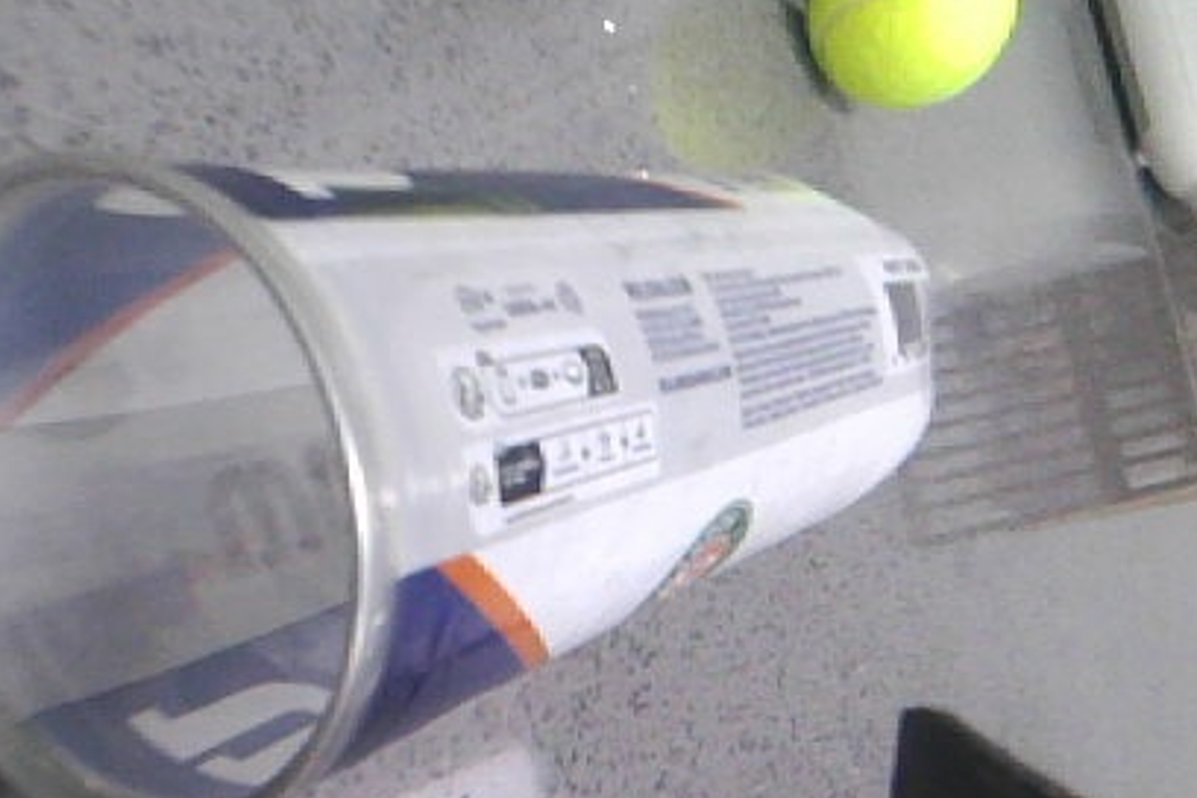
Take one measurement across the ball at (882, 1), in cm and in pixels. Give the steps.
True size ≈ 6.6 cm
Edge pixels: (808, 1), (1016, 1)
Size in pixels = 1016 - 808 = 208 px
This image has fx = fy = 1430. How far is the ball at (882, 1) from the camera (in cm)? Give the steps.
Distance from the camera = focal length × true size / size in pixels = 1430 × 6.6 / 208 = 45.4 cm
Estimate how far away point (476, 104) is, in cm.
31.3
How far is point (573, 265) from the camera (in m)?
0.183
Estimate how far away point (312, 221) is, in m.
0.150
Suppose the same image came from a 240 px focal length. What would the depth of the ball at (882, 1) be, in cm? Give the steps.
Distance from the camera = focal length × true size / size in pixels = 240 × 6.6 / 208 = 7.6 cm
